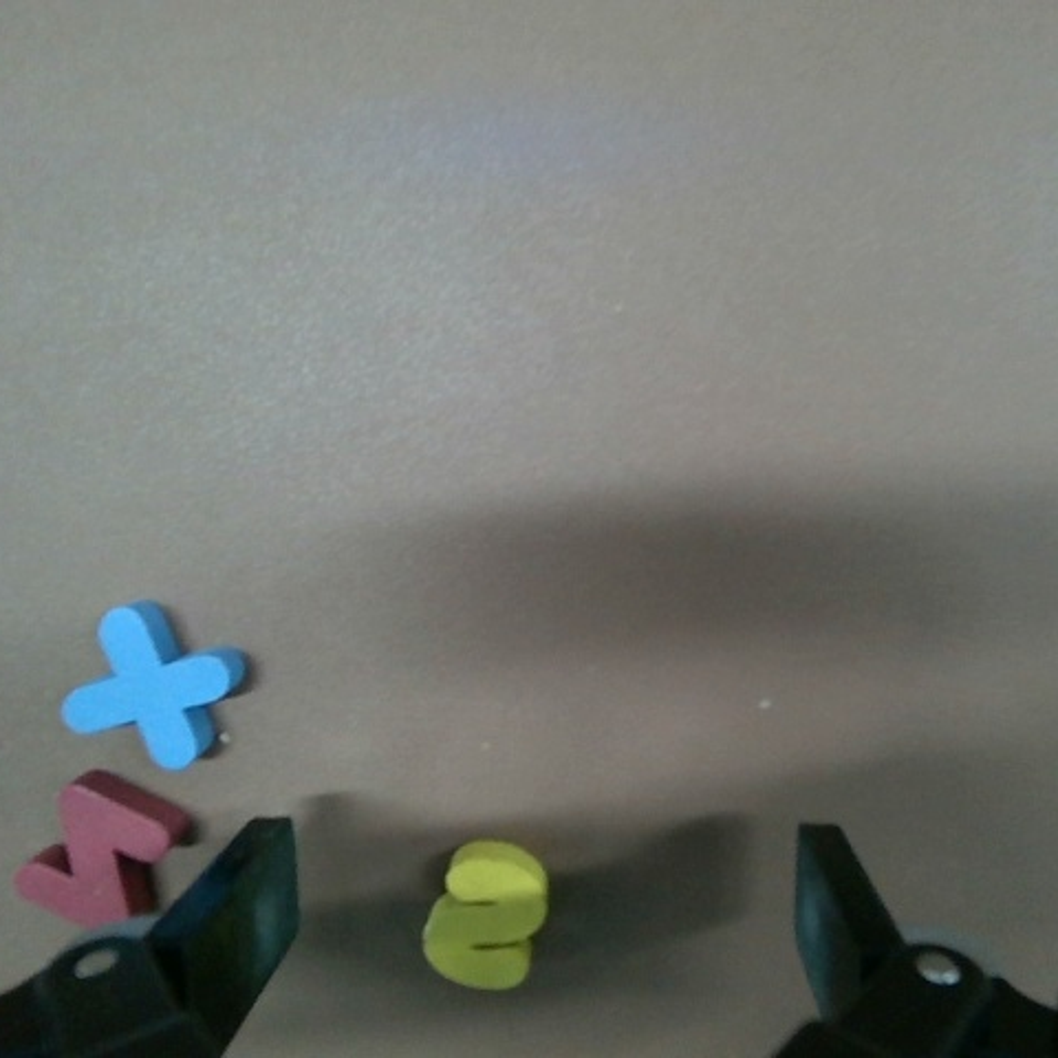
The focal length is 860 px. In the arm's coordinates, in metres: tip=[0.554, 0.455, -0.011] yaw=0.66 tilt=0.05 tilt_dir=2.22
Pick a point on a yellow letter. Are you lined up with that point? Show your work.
Yellow letter: pixel (486, 909)
Where the gripper would land: (553, 842)
Gap right in the image: about -0.011 m
Gap up in the image: about -0.006 m
Image right, in the arm's axes = (cos(yaw), sin(yaw)) = (cos(0.66), sin(0.66)) = (0.790, 0.613)
Image up, in the arm's axes = (-sin(yaw), cos(yaw)) = (-0.613, 0.790)
Move = gap right * image right + gap up * image up = -0.011 * (0.790, 0.613) + (-0.006) * (-0.613, 0.790) = (-0.005, -0.011) m
Target = tip + move = (0.554, 0.455) + (-0.005, -0.011) = (0.549, 0.444) m
Distance to move = sqrt((-0.005)^2 + (-0.011)^2) = 0.012 m
Lined up (within 0.02 m)? 0.012 < 0.02, so yes
